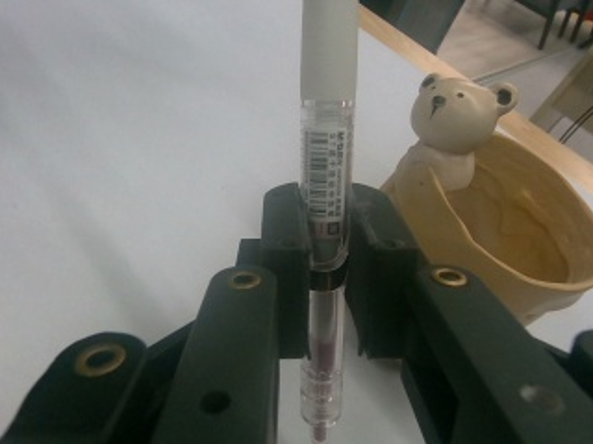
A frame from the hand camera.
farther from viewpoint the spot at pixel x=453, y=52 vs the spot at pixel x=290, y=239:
The spot at pixel x=453, y=52.
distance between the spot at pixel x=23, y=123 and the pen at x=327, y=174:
7.7 inches.
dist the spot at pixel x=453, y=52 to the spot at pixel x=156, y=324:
98.5 inches.
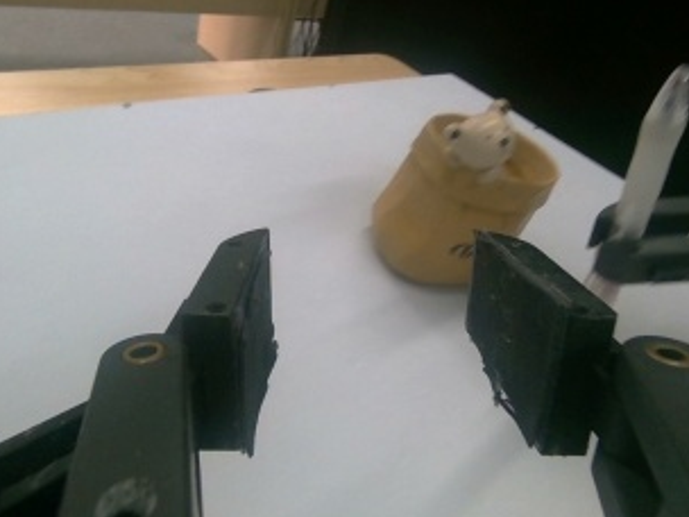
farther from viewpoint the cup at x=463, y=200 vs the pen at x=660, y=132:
The cup.
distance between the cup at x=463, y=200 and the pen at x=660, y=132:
3.7 inches.
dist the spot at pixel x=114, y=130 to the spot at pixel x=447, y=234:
8.9 inches.
